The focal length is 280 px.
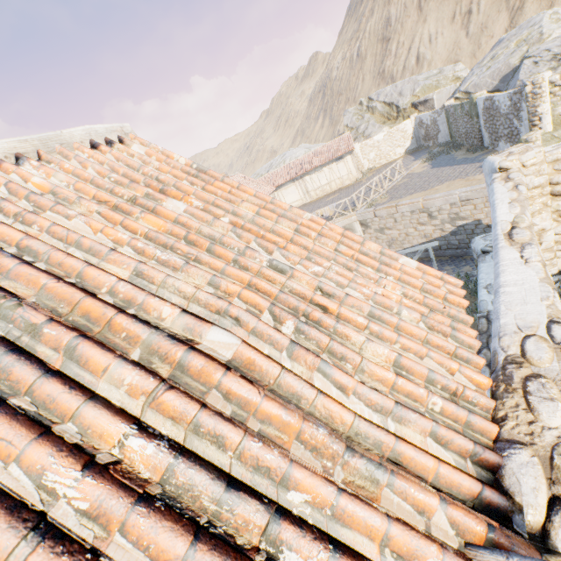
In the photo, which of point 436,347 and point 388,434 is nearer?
point 388,434

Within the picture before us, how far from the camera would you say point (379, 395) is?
1.56 meters

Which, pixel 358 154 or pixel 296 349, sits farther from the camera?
pixel 358 154

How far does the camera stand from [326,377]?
160cm

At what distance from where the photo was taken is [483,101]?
16219mm

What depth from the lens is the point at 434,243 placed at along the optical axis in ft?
25.2

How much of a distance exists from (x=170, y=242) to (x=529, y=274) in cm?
322

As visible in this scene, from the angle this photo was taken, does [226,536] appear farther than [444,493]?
No

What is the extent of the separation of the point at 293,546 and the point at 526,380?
171cm

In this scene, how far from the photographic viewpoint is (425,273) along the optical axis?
294 cm

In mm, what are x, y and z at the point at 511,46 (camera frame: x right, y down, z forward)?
(16700, -16890, 20281)

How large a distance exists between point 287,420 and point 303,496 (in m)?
0.29

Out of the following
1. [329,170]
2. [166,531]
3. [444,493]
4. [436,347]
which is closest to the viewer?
[166,531]

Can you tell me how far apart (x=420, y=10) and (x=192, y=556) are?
72018mm

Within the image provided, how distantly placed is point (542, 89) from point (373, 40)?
206 feet

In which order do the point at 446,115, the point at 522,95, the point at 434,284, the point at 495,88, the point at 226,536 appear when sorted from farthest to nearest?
1. the point at 446,115
2. the point at 495,88
3. the point at 522,95
4. the point at 434,284
5. the point at 226,536

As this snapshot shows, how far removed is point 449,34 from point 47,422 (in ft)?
206

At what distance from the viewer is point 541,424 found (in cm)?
152

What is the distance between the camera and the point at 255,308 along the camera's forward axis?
187 cm

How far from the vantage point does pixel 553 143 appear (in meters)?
11.9

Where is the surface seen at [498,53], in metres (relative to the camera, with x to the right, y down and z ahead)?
(16.31, -17.03, 21.00)

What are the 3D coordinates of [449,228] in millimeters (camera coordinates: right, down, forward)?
(8709, -2692, 14477)

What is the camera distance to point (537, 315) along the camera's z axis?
2.20 m
